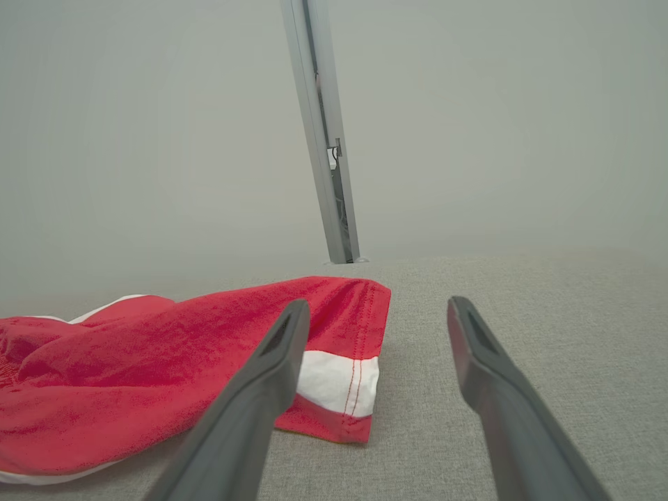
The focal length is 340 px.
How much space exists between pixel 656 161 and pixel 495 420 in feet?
2.758

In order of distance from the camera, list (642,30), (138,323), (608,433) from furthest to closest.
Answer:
(642,30) → (138,323) → (608,433)

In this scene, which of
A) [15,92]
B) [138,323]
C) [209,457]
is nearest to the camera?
[209,457]

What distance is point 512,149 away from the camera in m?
0.649

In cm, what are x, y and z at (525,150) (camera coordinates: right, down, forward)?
(37.4, -19.7, 64.6)

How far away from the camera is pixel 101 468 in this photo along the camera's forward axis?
0.226 m

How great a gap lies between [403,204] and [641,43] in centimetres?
50.3

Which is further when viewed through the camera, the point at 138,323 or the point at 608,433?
the point at 138,323

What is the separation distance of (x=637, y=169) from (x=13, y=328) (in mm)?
958

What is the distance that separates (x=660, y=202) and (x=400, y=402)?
0.780 m

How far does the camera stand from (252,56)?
655 millimetres

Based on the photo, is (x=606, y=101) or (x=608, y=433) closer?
(x=608, y=433)

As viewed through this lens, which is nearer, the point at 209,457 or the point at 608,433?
the point at 209,457

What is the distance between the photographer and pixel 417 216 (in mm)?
732

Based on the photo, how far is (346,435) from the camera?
0.665 ft

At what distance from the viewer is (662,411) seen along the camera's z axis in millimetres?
187

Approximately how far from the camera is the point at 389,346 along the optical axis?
0.287 metres

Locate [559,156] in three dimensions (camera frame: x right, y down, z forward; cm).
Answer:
(44.2, -18.6, 63.9)

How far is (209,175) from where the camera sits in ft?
2.473

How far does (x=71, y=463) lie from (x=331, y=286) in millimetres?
187

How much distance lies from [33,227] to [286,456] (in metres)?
0.944

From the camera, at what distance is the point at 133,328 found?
0.855 ft

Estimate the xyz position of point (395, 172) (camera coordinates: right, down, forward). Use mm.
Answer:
(126, -158, 704)
